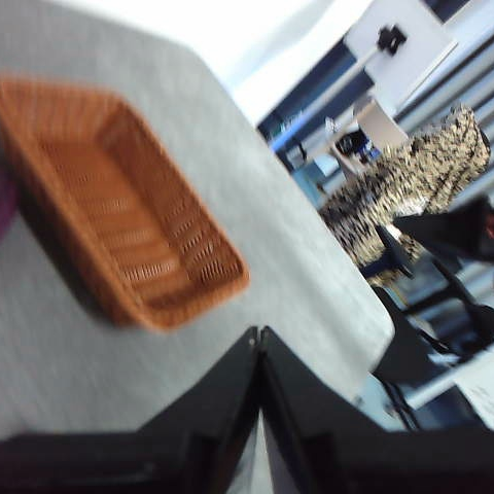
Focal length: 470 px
Prompt: From the fingertips, how far forward (along the gripper axis) is the basket @ column 112, row 201, in meters?
Response: around 0.401 meters

Prompt: Operator check: the basket @ column 112, row 201 left or right of TCP?
Response: left

